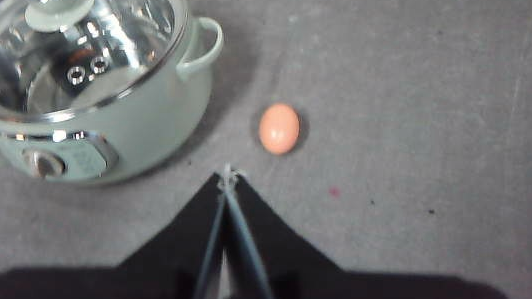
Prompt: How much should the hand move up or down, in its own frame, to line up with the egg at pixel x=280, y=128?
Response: Down 12.8cm.

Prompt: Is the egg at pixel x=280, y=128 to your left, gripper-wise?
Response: No.

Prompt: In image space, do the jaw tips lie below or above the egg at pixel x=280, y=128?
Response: Below.

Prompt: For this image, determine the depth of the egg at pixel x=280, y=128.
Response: Approximately 46.6cm.

